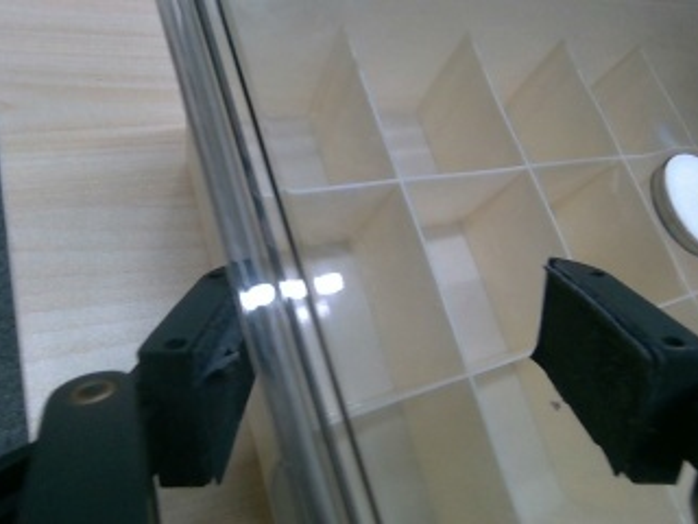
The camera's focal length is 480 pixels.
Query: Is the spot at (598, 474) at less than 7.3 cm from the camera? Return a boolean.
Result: false
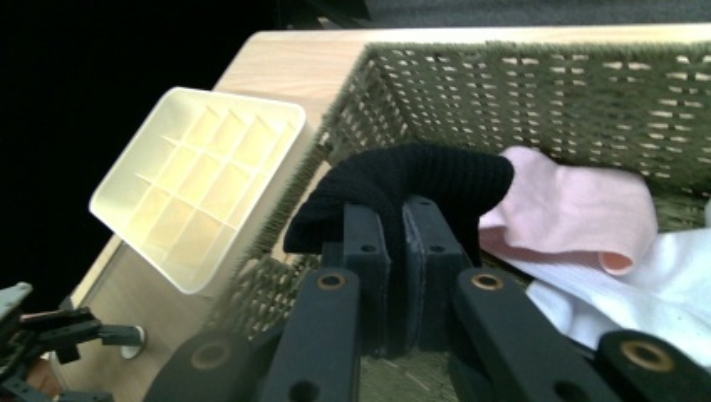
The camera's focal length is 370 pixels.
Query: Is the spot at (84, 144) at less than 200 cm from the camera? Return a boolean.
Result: true
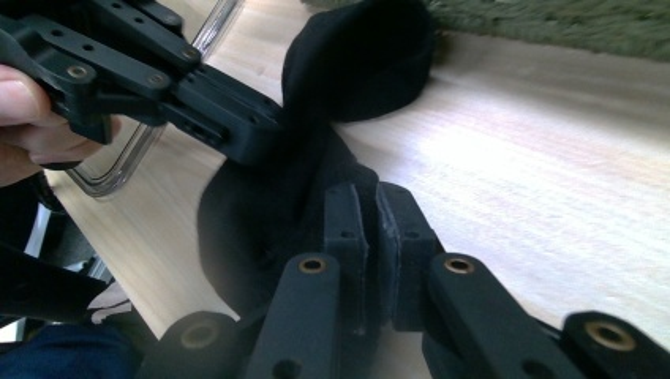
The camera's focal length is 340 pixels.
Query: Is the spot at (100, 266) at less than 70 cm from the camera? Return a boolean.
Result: false
